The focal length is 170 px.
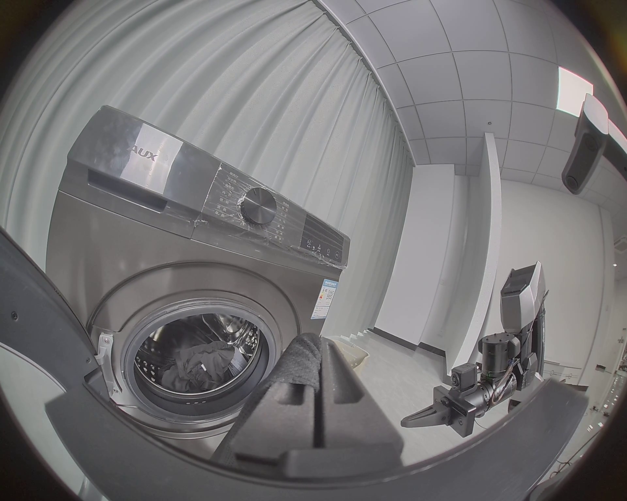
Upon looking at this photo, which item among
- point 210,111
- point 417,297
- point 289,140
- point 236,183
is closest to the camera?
point 236,183

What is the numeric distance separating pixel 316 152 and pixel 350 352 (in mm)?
1294

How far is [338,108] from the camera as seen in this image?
43.94 inches

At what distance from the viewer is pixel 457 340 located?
148.0 cm

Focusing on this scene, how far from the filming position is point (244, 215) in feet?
0.818

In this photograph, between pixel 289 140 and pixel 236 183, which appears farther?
pixel 289 140

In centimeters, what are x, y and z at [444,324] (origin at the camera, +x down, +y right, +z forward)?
(106.5, 187.6, 191.3)

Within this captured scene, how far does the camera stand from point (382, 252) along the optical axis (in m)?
1.981

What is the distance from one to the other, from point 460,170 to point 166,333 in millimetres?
3839

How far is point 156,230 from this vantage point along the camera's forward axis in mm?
175

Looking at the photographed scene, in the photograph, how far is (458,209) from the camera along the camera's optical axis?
212.1cm

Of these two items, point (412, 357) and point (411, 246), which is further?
point (411, 246)

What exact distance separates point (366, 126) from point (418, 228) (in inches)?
64.56

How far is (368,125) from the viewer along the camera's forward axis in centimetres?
140.5

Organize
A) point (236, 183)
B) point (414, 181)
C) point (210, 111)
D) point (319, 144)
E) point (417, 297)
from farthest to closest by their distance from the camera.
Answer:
point (414, 181)
point (417, 297)
point (319, 144)
point (210, 111)
point (236, 183)

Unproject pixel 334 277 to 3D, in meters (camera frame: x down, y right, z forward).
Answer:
(0.075, 0.058, 0.456)

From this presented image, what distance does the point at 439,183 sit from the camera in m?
2.220

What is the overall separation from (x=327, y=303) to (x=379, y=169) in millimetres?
1699

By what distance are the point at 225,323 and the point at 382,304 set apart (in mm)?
2280

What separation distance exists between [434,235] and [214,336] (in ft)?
8.905

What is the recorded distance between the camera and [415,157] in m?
2.414

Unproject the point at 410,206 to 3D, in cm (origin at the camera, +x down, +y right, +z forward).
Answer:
(-68.0, 155.3, 240.9)

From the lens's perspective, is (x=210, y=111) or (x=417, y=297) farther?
(x=417, y=297)
